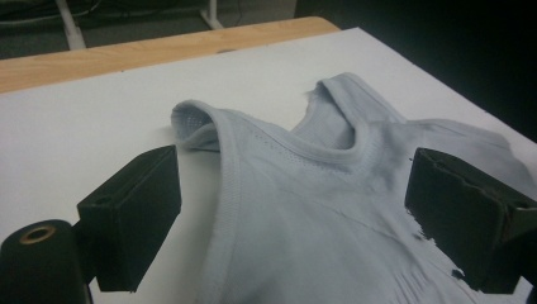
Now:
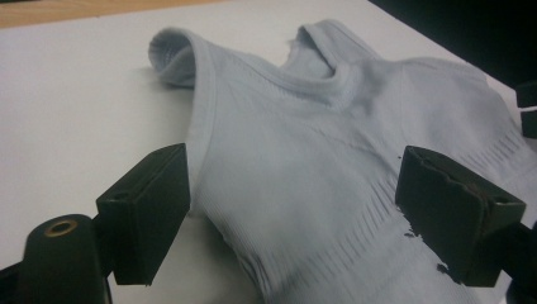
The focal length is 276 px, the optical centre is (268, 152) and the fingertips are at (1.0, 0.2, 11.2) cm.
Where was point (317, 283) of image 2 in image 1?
out of view
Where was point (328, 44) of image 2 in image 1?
[346, 100]
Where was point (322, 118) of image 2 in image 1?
[343, 197]
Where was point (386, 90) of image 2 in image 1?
[407, 161]
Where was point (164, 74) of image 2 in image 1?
[186, 142]
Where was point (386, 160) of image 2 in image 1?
[410, 249]
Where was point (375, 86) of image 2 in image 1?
[396, 155]
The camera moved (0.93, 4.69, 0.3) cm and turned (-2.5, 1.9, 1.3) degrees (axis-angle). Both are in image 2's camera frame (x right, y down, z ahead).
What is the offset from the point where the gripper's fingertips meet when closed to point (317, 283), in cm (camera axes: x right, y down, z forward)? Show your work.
Same point in image 1: out of view, so can't triangulate
Depth by eye ≈ 14.8 cm
Right of the camera = (x − centre x) × depth / focal length = (317 − 268) × 14.8 / 276 = 2.6 cm
Down from the camera = (y − centre y) × depth / focal length = (283 − 152) × 14.8 / 276 = 7.0 cm
Offset = (right, down, depth) − fingertips = (2.6, 7.0, 14.8) − (1.0, 0.2, 11.2) = (1.6, 6.8, 3.6) cm
Would the fingertips close on that exact spot? no
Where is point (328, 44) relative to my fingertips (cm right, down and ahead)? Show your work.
Same point in image 1: (346, 100)
Lens distortion: small
Corrected for the turn = (346, 100) rotated by (2.5, -1.9, -1.3) degrees = (336, 86)
Shift in y = 86 − 44 = 42 px
Pixels from centre = 86 − 152 = -66 px
Depth = (focal length × move down − pixels from centre × move ahead) / shift = (276 × 4.69 − (-66) × 0.3) / 42 = (1294.44 − (-19.8)) / 42 = 1314.24 / 42 = 31.3 cm
Right of the camera = (x − centre x) × depth / focal length = (328 − 268) × 31.3 / 276 = 6.8 cm
Down from the camera = (y − centre y) × depth / focal length = (44 − 152) × 31.3 / 276 = -12.2 cm
Offset = (right, down, depth) − fingertips = (6.8, -12.2, 31.3) − (1.0, 0.2, 11.2) = (5.8, -12.4, 20.1) cm
Would the fingertips close on that exact spot? no
